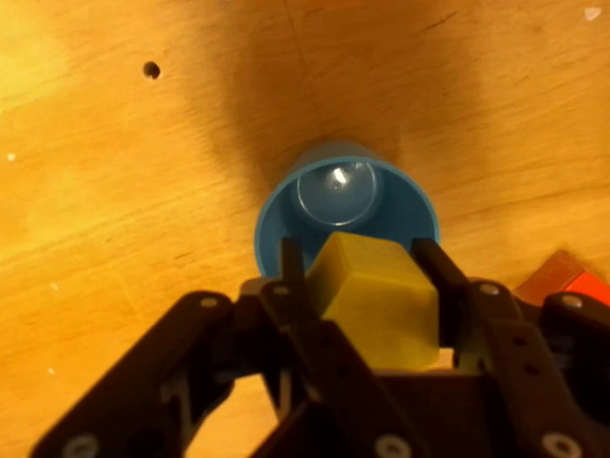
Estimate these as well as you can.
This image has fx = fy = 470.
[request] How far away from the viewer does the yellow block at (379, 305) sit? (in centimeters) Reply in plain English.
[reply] Measured from the camera, the yellow block at (379, 305) is 13.5 centimeters away.
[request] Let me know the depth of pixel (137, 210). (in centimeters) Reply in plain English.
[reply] From where the picture was taken, pixel (137, 210) is about 29.2 centimeters away.
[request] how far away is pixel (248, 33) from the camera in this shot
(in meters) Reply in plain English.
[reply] The distance between the lens and pixel (248, 33) is 0.253 meters.
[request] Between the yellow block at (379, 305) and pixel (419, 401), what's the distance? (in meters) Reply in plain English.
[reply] The distance separating the yellow block at (379, 305) and pixel (419, 401) is roughly 0.046 meters.
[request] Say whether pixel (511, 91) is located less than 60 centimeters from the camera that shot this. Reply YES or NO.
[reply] YES
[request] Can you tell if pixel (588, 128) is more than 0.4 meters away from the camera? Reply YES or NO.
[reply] NO
